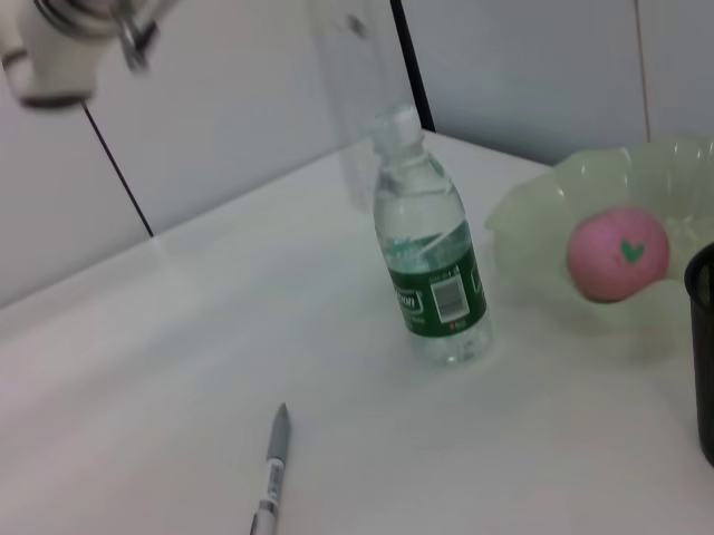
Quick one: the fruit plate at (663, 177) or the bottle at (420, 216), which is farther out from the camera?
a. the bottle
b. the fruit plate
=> b. the fruit plate
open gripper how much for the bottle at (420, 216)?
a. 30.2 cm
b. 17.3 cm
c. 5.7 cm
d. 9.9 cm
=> c. 5.7 cm
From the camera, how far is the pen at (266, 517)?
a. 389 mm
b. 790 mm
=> a. 389 mm
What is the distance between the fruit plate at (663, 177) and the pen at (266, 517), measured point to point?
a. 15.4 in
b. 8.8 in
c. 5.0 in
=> a. 15.4 in
